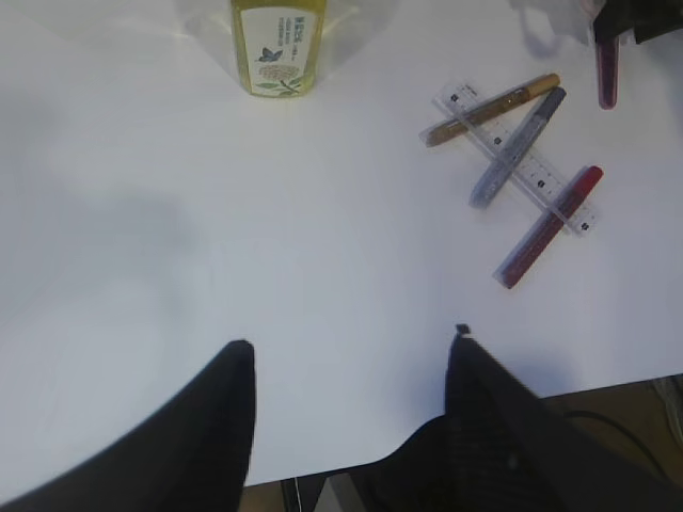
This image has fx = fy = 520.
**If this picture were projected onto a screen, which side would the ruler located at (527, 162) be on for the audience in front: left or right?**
right

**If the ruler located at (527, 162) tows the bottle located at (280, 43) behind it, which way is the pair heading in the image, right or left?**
right

